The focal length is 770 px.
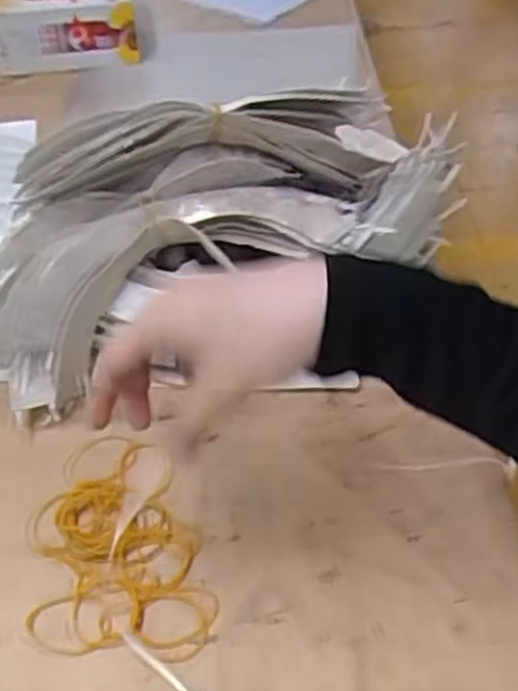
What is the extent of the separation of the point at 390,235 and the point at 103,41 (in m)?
0.489

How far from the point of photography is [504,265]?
1.756m

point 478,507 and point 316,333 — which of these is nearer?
point 316,333

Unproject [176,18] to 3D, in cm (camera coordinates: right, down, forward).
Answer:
(-10.4, -40.3, 102.7)

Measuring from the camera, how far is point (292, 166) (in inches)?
22.39

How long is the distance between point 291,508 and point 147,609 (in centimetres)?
10.6

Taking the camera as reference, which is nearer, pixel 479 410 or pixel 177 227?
pixel 479 410

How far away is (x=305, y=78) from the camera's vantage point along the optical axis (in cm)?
103.2

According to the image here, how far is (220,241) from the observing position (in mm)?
558

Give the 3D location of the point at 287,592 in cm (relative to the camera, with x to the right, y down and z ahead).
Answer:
(1.6, 13.7, 41.5)

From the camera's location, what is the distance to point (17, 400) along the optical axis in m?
0.500

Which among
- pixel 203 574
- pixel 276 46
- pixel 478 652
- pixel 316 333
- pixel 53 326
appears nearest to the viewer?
pixel 316 333

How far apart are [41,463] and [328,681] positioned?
0.764ft

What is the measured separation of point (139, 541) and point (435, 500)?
0.178 metres

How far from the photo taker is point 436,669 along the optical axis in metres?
0.378

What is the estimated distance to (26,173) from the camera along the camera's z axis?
1.795 ft

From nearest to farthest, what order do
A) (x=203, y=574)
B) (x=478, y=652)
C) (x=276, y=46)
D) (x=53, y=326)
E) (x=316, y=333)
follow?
(x=316, y=333)
(x=478, y=652)
(x=203, y=574)
(x=53, y=326)
(x=276, y=46)

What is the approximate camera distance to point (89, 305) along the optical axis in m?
0.533

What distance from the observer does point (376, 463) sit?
48.2cm

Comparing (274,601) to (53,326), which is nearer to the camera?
(274,601)

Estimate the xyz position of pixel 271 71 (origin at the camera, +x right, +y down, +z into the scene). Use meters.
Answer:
(0.014, -0.328, 0.994)

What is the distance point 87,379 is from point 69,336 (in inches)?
1.24

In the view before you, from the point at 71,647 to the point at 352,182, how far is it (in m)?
0.378
